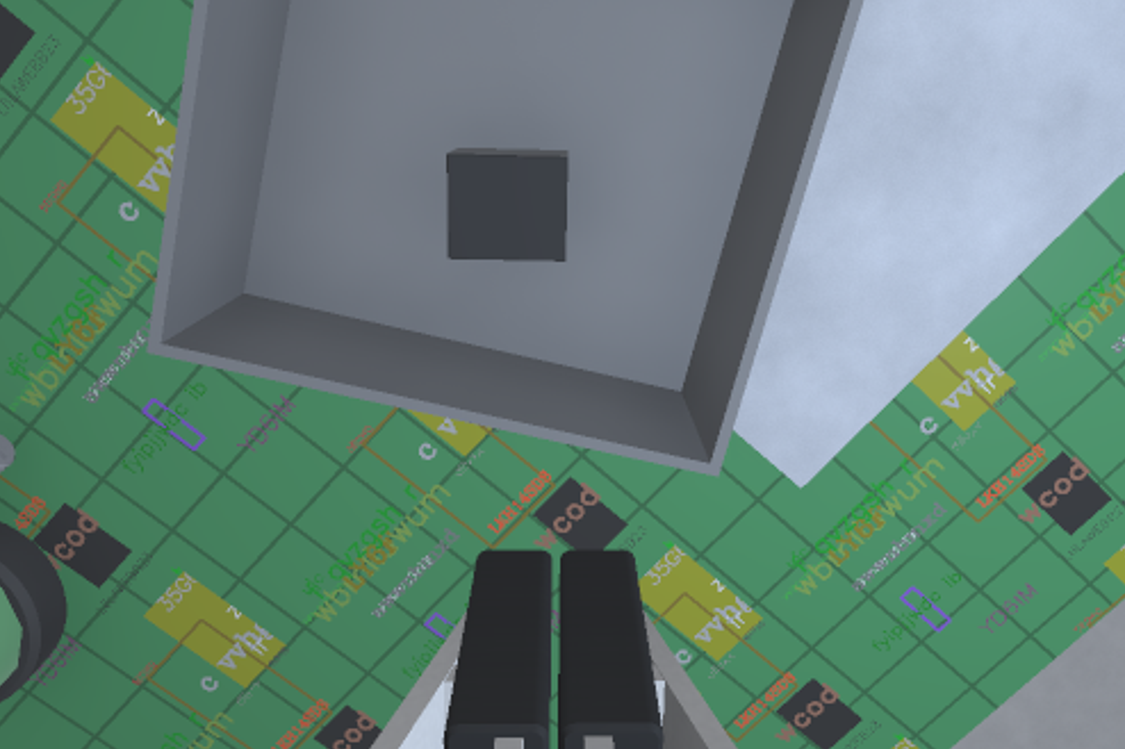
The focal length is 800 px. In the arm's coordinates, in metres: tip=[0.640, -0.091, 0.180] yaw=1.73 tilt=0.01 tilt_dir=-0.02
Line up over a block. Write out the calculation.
Block: at (506, 203)
Spot straight below the gripper: (560, 257)
Gap right in the picture ~ -0.020 m
Gap up in the picture ~ 0.027 m
Picture right, in the arm's axes = (cos(yaw), sin(yaw)) = (cos(1.73), sin(1.73)) = (-0.159, 0.987)
Picture up, in the arm's axes = (-sin(yaw), cos(yaw)) = (-0.987, -0.159)
Move = gap right * picture right + gap up * picture up = -0.020 * (-0.159, 0.987) + 0.027 * (-0.987, -0.159) = (-0.023, -0.024) m
New position = tip + move = (0.640, -0.091) + (-0.023, -0.024) = (0.617, -0.115) m
Distance to move = sqrt((-0.023)**2 + (-0.024)**2) = 0.033 m
Already lined up (within 0.02 m)? 0.033 >= 0.02, so no
